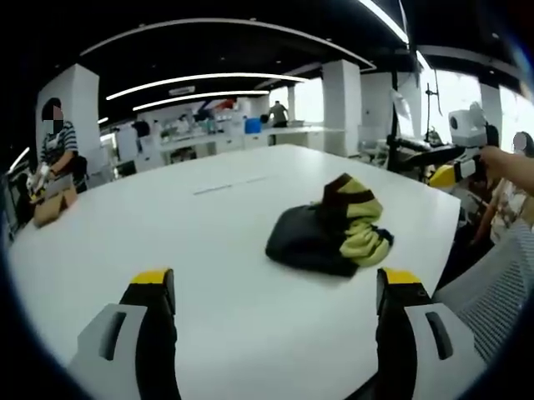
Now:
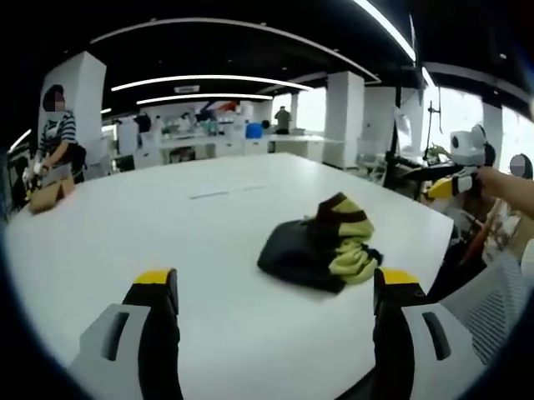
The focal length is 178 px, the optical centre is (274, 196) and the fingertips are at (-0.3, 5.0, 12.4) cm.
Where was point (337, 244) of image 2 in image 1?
[346, 226]
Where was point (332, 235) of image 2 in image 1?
[341, 217]
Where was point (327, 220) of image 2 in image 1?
[334, 202]
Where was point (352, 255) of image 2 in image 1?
[363, 236]
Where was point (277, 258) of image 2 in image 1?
[285, 245]
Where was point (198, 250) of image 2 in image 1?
[203, 244]
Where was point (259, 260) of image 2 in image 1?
[267, 248]
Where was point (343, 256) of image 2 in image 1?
[353, 238]
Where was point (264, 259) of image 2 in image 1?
[272, 246]
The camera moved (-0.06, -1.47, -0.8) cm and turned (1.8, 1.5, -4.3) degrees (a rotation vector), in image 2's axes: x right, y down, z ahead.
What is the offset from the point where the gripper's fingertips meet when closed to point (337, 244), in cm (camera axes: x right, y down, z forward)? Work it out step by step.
Same point in image 1: (346, 226)
Lens distortion: small
Corrected for the turn = (346, 226) rotated by (-1.8, -1.5, 4.3) degrees = (338, 237)
Shift in y = 237 − 244 = -7 px, too small to triangulate
Depth by eye ≈ 27.3 cm
Right of the camera ≈ 10.4 cm
Down from the camera ≈ 7.9 cm
Offset = (right, down, depth) − fingertips = (10.4, 7.9, 27.3) − (-0.3, 5.0, 12.4) = (10.7, 2.9, 14.9) cm
Is that point where the fingertips would close? no
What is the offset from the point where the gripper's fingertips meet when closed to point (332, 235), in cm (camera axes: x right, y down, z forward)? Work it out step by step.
Same point in image 1: (341, 217)
Lens distortion: small
Corrected for the turn = (341, 217) rotated by (-1.8, -1.5, 4.3) degrees = (334, 227)
Shift in y = 227 − 235 = -8 px, too small to triangulate
Depth by eye ≈ 27.8 cm
Right of the camera ≈ 9.6 cm
Down from the camera ≈ 6.5 cm
Offset = (right, down, depth) − fingertips = (9.6, 6.5, 27.8) − (-0.3, 5.0, 12.4) = (9.9, 1.5, 15.4) cm
Is that point where the fingertips would close? no
